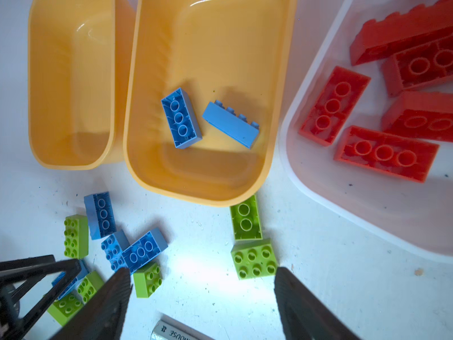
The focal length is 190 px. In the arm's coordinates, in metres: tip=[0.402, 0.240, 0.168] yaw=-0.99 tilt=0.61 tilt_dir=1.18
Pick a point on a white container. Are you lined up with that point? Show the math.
White container: at (417, 209)
Spot straight below the gripper: (241, 217)
Gap right in the picture ≈ 0.162 m
Gap up in the picture ≈ 0.017 m
Picture right, in the arm's axes = (cos(yaw), sin(yaw)) = (cos(-0.99), sin(-0.99)) = (0.549, -0.836)
Picture up, in the arm's axes = (-sin(yaw), cos(yaw)) = (0.836, 0.549)
Move = gap right * picture right + gap up * picture up = 0.162 * (0.549, -0.836) + 0.017 * (0.836, 0.549) = (0.103, -0.126) m
Goal = tip + move = (0.402, 0.240) + (0.103, -0.126) = (0.505, 0.114) m
Length of the move = sqrt(0.103^2 + (-0.126)^2) = 0.163 m
Lined up (within 0.02 m)? 0.163 >= 0.02, so no
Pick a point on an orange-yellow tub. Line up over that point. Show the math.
Orange-yellow tub: at (213, 47)
Spot straight below the gripper: (241, 217)
Gap right in the picture ≈ -0.034 m
Gap up in the picture ≈ 0.199 m
Picture right, in the arm's axes = (cos(yaw), sin(yaw)) = (cos(-0.99), sin(-0.99)) = (0.549, -0.836)
Picture up, in the arm's axes = (-sin(yaw), cos(yaw)) = (0.836, 0.549)
Move = gap right * picture right + gap up * picture up = -0.034 * (0.549, -0.836) + 0.199 * (0.836, 0.549) = (0.148, 0.138) m
Goal = tip + move = (0.402, 0.240) + (0.148, 0.138) = (0.550, 0.378) m
Length of the move = sqrt(0.148^2 + 0.138^2) = 0.202 m
Lined up before the move (within 0.02 m)? 0.202 >= 0.02, so no
